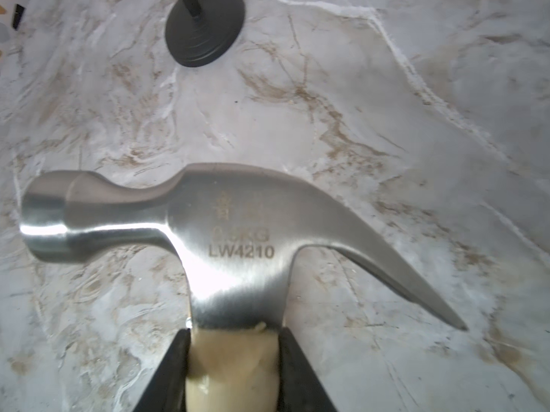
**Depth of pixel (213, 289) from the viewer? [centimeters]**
7.2 cm

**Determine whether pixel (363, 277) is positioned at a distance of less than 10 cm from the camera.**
No

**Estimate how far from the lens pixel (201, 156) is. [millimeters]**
293 mm

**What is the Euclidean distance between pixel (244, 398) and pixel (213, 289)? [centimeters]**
3.0 cm

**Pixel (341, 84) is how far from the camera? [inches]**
10.6 in

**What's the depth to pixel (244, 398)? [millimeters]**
74 mm

